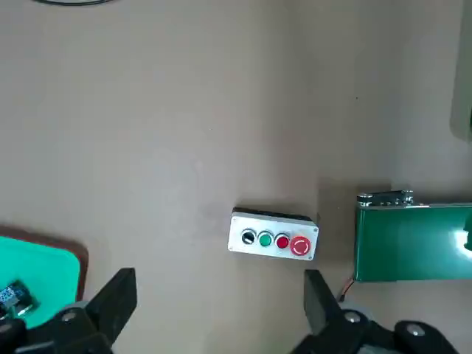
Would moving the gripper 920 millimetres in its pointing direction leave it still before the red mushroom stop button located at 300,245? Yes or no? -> no
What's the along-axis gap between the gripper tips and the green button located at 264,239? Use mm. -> 380 millimetres
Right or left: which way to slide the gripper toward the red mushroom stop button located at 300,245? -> right
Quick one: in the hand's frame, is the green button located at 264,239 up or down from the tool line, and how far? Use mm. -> down by 109 millimetres
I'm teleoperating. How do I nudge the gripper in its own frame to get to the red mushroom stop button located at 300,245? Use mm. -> right by 121 millimetres, down by 118 millimetres, forward by 373 millimetres
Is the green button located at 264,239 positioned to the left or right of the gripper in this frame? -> right
